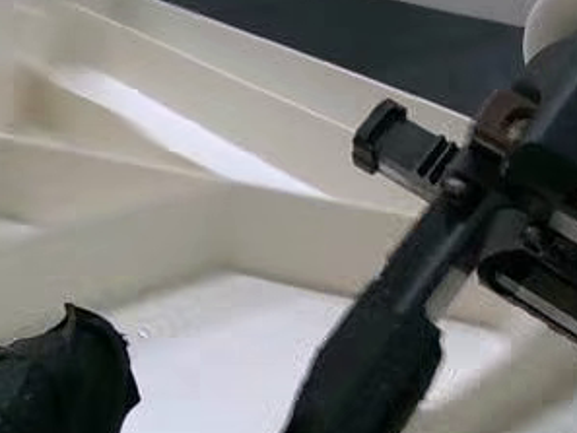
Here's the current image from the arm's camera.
Looking at this photo, what's the depth of the spot at <541, 253> in cm? Number only.

12.2

When you look at this picture and think about how far things are from the camera, which would you say is nearer, the spot at <502, 274> or the spot at <566, 148>?

spot at <566, 148>

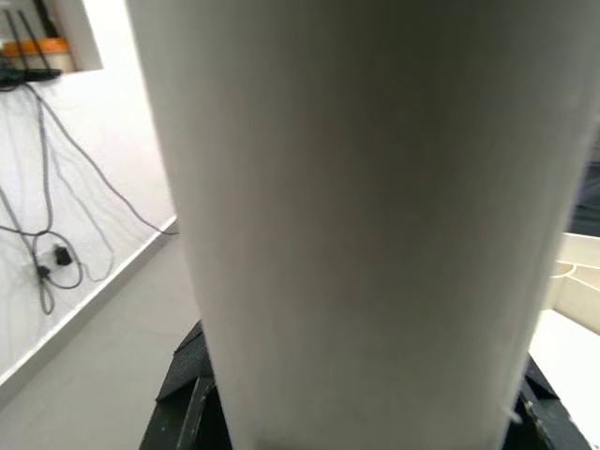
Looking at this photo, what's the depth of the spot at <37, 291> in cm? Number only.

105.7

When you look at this picture and think about how far things are from the camera, which would you say is nearer, the spot at <555, 397> or the spot at <232, 91>?

spot at <232, 91>

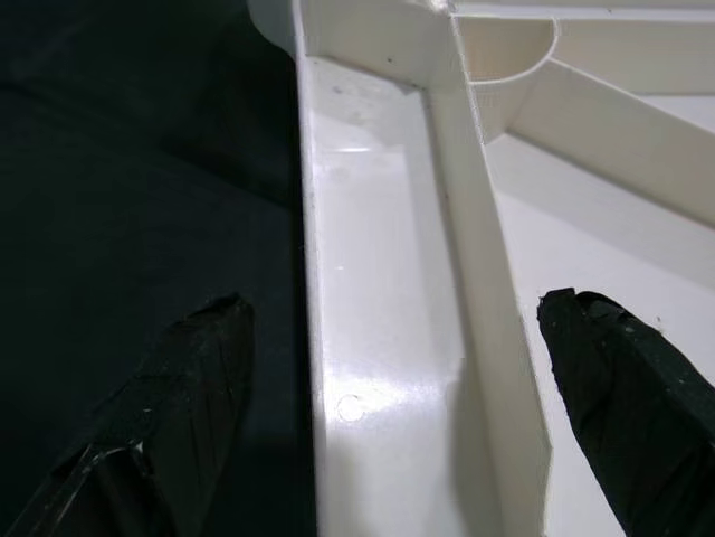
Looking at this photo, what's the depth of the spot at <607, 187> in cm? Number only.

22.5

When you look at this picture and think about how far things are from the camera, which would you say is nearer, the spot at <406, 380> or the spot at <187, 327>?

spot at <187, 327>

